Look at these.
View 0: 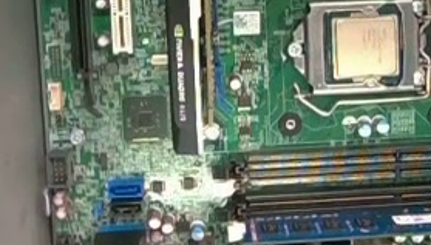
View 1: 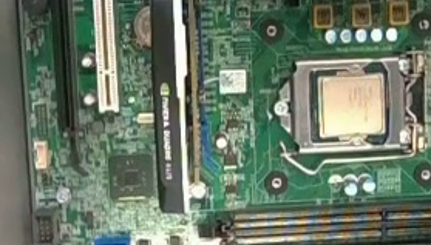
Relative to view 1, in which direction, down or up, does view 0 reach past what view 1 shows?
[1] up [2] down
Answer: [2]
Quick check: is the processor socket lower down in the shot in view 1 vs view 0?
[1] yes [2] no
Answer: [1]
